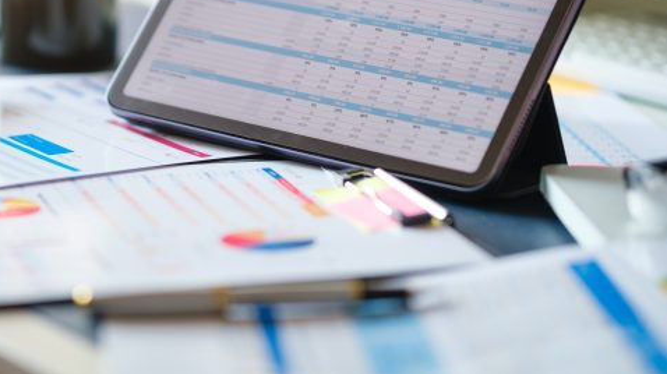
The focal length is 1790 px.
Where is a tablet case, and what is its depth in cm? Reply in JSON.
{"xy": [523, 155], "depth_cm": 87.5}
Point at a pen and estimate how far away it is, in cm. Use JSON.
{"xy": [246, 299], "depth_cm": 73.2}
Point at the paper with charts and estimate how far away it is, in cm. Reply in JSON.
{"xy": [23, 138], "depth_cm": 93.5}
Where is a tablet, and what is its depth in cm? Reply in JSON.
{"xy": [369, 17], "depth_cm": 91.9}
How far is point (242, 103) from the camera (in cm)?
92.7
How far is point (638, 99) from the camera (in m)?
1.059
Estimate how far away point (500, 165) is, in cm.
84.9
